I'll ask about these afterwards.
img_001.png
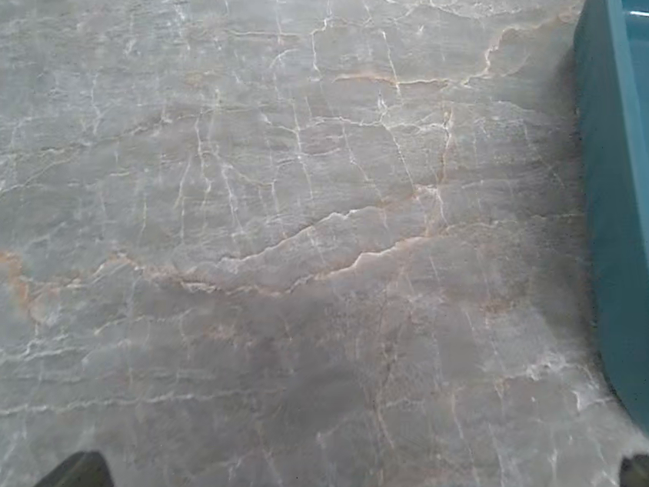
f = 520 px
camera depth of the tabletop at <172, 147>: 24.3 centimetres.
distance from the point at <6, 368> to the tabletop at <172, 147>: 10.4 centimetres.
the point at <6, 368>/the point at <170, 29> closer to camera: The point at <6, 368>.
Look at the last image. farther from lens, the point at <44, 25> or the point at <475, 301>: The point at <44, 25>.
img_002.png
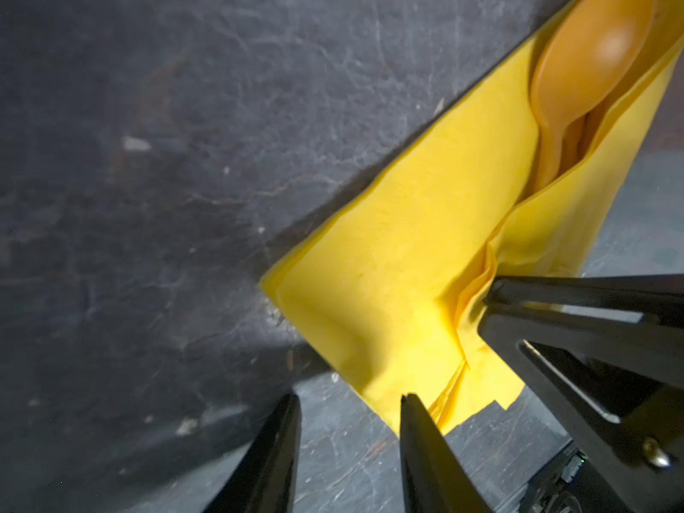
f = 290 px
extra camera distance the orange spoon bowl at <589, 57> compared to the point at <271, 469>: 3.3 centimetres.
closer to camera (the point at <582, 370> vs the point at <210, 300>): The point at <210, 300>.
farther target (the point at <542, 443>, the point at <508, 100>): The point at <542, 443>.
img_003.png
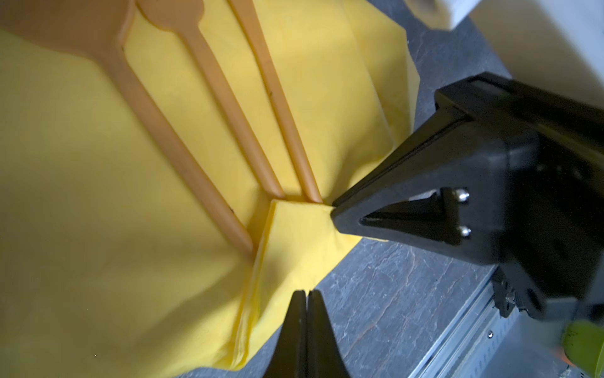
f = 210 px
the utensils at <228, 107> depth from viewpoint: 9.4 centimetres.
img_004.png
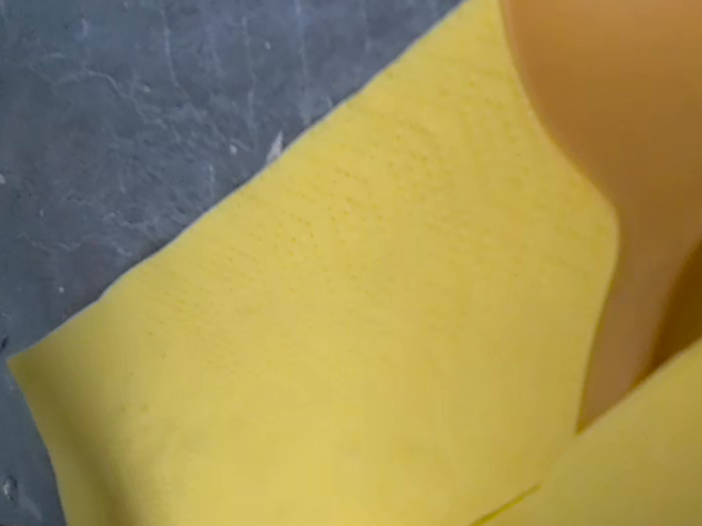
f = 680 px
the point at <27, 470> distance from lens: 15.9 centimetres.
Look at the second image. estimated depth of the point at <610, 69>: 10.4 centimetres.
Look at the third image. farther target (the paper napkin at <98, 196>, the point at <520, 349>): The point at <520, 349>.
